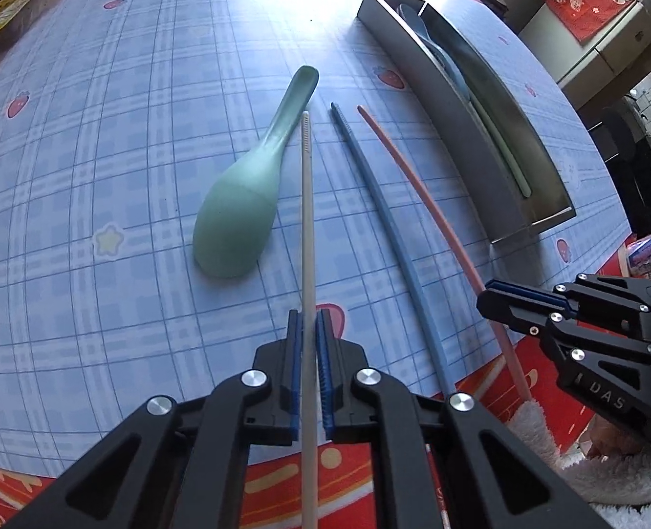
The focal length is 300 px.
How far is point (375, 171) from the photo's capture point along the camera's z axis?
181mm

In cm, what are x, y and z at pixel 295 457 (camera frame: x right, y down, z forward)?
(-1.3, 9.5, 12.5)

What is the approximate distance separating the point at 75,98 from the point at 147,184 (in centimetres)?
10.9

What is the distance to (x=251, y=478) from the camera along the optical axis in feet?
0.381

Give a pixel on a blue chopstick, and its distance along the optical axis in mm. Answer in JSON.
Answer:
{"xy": [383, 215], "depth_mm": 171}

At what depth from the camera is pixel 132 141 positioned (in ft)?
0.459

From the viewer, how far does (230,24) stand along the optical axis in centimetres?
18.7

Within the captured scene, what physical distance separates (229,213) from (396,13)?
254 millimetres

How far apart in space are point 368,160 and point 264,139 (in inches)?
2.62

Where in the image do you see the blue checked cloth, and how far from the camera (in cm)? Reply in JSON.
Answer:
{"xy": [61, 177], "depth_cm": 12.0}

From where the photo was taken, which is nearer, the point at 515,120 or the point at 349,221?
the point at 349,221

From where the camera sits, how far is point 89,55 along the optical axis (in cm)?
14.2

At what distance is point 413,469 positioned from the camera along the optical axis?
0.164 feet

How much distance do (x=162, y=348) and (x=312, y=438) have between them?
0.256ft

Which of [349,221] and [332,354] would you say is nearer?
[332,354]

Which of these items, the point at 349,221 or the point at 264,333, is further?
the point at 349,221

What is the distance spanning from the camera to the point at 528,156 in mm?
226

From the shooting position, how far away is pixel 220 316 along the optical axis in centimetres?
13.3

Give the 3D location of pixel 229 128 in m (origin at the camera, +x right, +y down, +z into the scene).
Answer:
(-0.057, -0.081, 0.160)

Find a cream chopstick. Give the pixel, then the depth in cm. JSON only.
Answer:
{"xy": [306, 207], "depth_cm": 14.2}
